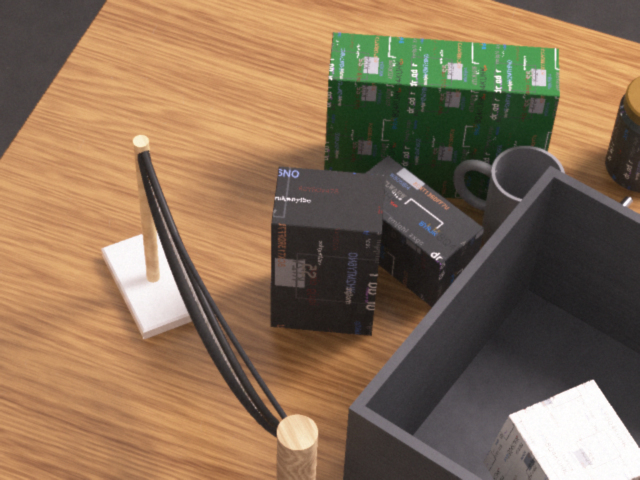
The z-distance from the camera to the spot at (334, 189) is 4.6 feet.
From the viewpoint of this photo, the box near (325, 250) is 4.6 feet away.
In camera coordinates, the spot at (387, 65) has a depth of 4.8 feet.
Straight-line distance, the spot at (130, 428) to the spot at (620, 283): 1.5 feet.
Measured from the camera, the spot at (630, 224) is 4.5 feet away.
